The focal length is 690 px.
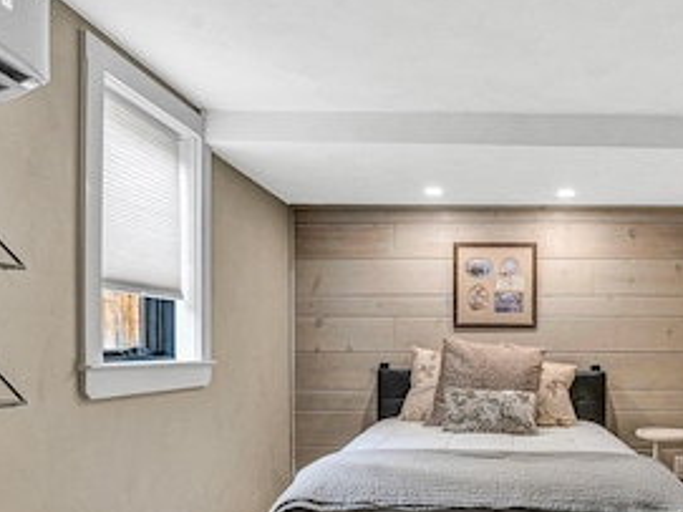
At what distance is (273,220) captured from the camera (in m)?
4.45

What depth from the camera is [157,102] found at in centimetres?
311

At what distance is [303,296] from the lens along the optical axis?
470 centimetres

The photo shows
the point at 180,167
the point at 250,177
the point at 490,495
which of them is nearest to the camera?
the point at 490,495

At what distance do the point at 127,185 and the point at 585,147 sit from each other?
1922 millimetres

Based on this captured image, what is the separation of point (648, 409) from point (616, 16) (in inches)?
110

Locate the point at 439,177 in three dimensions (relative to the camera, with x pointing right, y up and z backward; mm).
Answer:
(556, 414, -3837)

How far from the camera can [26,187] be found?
7.89ft

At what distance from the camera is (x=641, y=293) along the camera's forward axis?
13.8ft

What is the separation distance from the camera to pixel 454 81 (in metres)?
2.90

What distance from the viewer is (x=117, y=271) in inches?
115

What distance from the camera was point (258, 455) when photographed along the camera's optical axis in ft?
13.2

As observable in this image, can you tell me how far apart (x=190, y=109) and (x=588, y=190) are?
2100 millimetres

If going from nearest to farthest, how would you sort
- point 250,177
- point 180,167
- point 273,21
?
point 273,21
point 180,167
point 250,177

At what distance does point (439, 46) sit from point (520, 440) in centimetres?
185

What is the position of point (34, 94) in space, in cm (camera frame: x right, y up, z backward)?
(-87, 45, -246)

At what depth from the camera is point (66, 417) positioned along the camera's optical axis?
2.44m

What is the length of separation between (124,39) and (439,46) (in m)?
1.11

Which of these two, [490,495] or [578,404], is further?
[578,404]

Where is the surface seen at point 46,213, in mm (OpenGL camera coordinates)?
(-861, 105, -2475)

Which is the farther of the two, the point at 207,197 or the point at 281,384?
the point at 281,384

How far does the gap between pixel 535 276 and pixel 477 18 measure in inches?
92.2

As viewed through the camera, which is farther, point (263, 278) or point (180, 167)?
point (263, 278)
